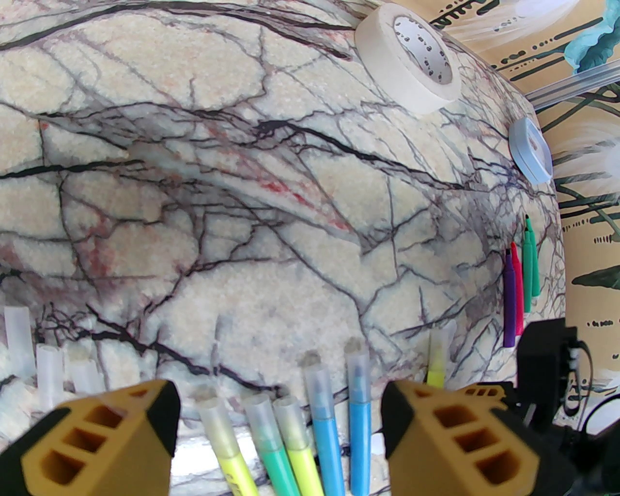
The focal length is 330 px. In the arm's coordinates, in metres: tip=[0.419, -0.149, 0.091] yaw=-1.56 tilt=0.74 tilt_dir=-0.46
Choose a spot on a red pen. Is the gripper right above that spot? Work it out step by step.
Red pen: at (513, 247)
Spot straight below the gripper: (208, 347)
Error right in the picture ≈ 0.353 m
Error up in the picture ≈ 0.069 m
Picture right, in the arm's axes = (cos(yaw), sin(yaw)) = (cos(-1.56), sin(-1.56)) = (0.011, -1.000)
Picture up, in the arm's axes = (-sin(yaw), cos(yaw)) = (1.000, 0.011)
Move = error right × picture right + error up × picture up = 0.353 × (0.011, -1.000) + 0.069 × (1.000, 0.011) = (0.073, -0.352) m
Target = tip + move = (0.419, -0.149) + (0.073, -0.352) = (0.492, -0.501) m
Length of the move = √(0.073² + (-0.352)²) = 0.359 m
Lined up (within 0.02 m)? 0.359 ≥ 0.02, so no
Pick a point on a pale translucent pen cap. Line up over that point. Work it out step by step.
Pale translucent pen cap: at (214, 415)
Spot straight below the gripper: (208, 347)
Error right in the picture ≈ 0.001 m
Error up in the picture ≈ -0.038 m
Picture right, in the arm's axes = (cos(yaw), sin(yaw)) = (cos(-1.56), sin(-1.56)) = (0.011, -1.000)
Picture up, in the arm's axes = (-sin(yaw), cos(yaw)) = (1.000, 0.011)
Move = error right × picture right + error up × picture up = 0.001 × (0.011, -1.000) + (-0.038) × (1.000, 0.011) = (-0.038, -0.001) m
Target = tip + move = (0.419, -0.149) + (-0.038, -0.001) = (0.381, -0.150) m
Length of the move = √((-0.038)² + (-0.001)²) = 0.038 m
Lined up already (within 0.02 m)? 0.038 ≥ 0.02, so no
